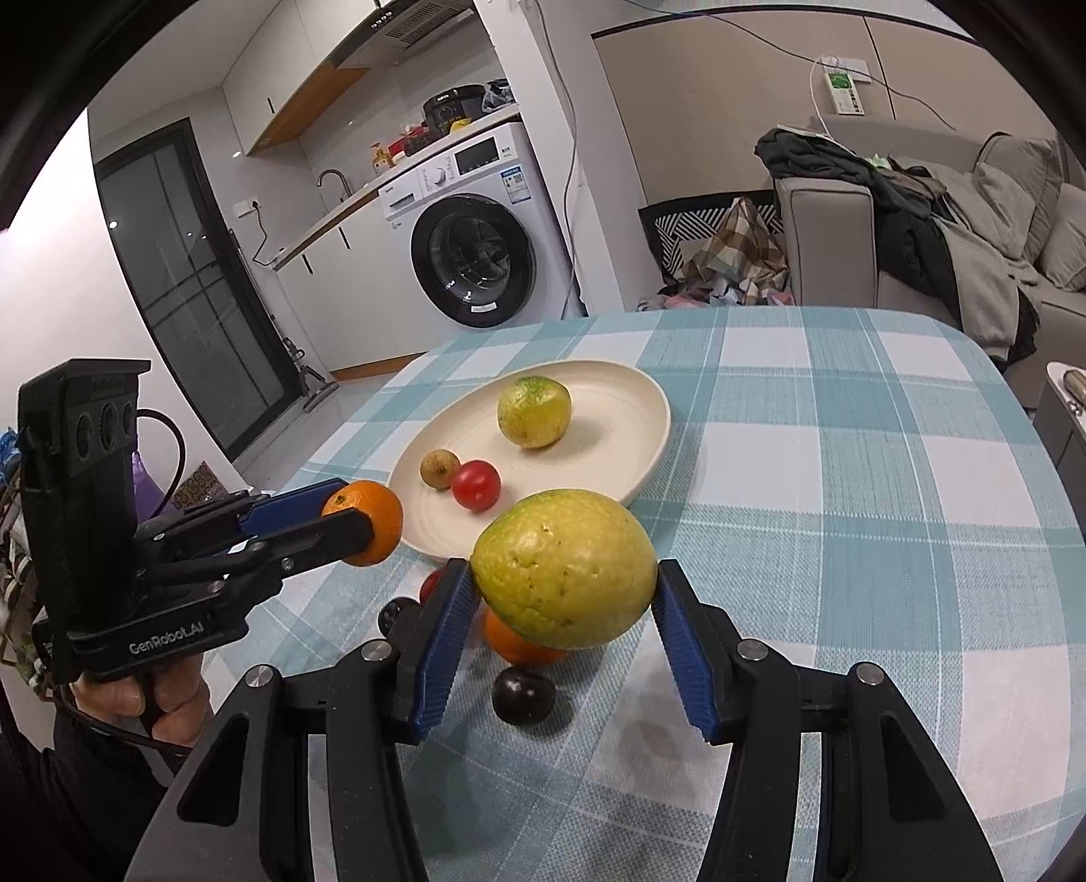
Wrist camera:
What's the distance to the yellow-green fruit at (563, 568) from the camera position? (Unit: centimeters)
about 9.8 cm
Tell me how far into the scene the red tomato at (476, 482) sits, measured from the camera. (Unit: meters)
about 0.244 m
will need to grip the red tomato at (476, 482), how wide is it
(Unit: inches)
about 1.2 in
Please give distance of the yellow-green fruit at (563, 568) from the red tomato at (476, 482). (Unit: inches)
about 6.1 in
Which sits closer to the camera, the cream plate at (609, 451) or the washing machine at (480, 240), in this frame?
the cream plate
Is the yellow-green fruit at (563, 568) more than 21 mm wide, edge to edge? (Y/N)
Y
